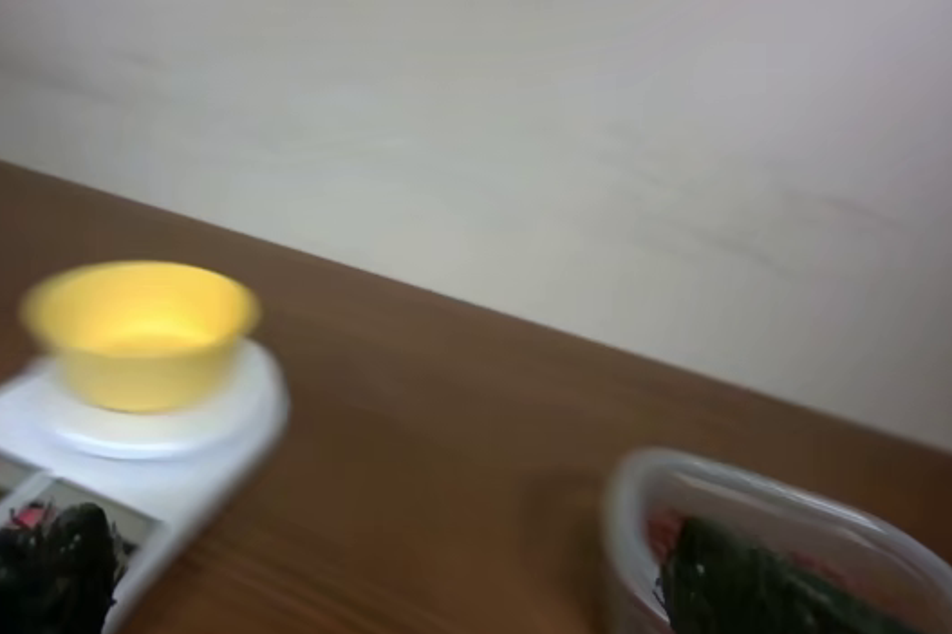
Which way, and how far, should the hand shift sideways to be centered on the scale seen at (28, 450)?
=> Left 198 millimeters.
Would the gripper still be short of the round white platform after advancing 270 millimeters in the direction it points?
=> No.
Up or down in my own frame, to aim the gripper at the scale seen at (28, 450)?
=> Down.
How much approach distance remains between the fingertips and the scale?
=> 180 millimeters.
